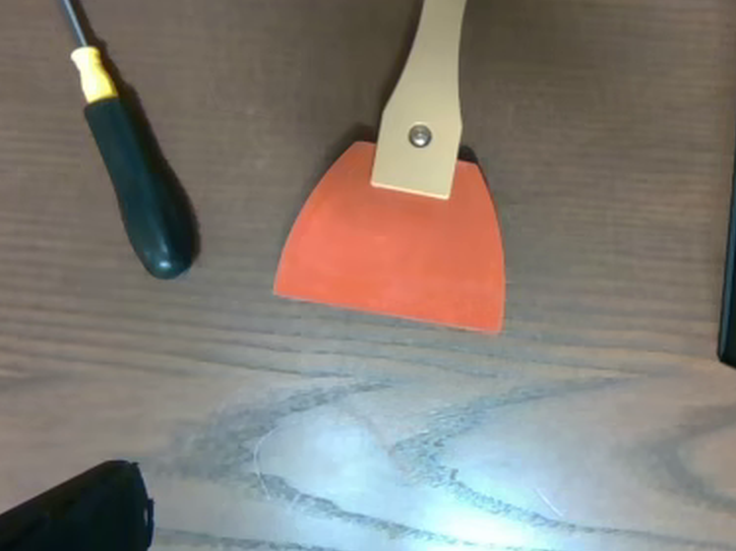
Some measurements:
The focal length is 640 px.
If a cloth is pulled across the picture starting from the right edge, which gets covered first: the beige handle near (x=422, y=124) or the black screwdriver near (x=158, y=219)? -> the beige handle
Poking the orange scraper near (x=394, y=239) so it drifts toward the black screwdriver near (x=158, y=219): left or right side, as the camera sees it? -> right
